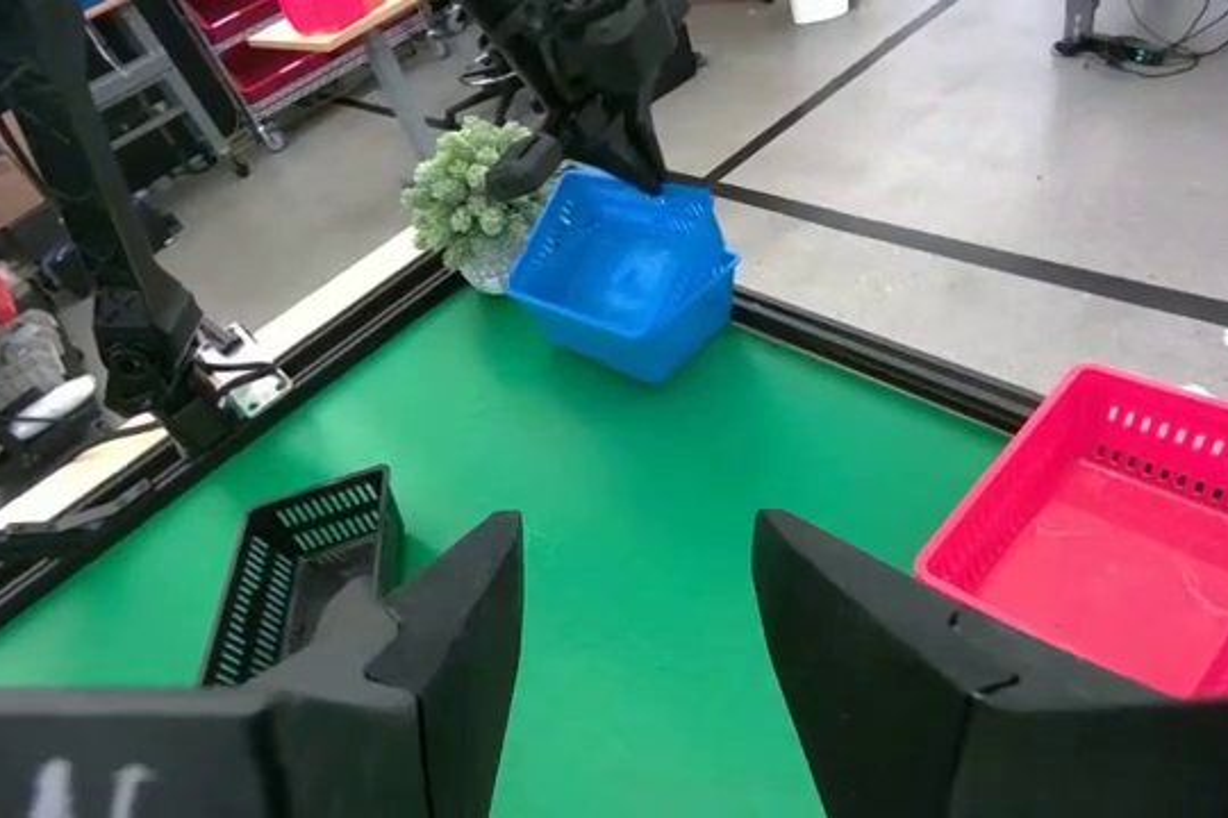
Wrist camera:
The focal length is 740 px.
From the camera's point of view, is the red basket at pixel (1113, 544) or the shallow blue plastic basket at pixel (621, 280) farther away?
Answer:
the shallow blue plastic basket
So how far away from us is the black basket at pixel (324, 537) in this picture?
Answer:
0.528 metres
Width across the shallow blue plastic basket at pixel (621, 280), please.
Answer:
0.169 metres
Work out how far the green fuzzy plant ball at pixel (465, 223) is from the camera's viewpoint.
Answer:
0.625 metres
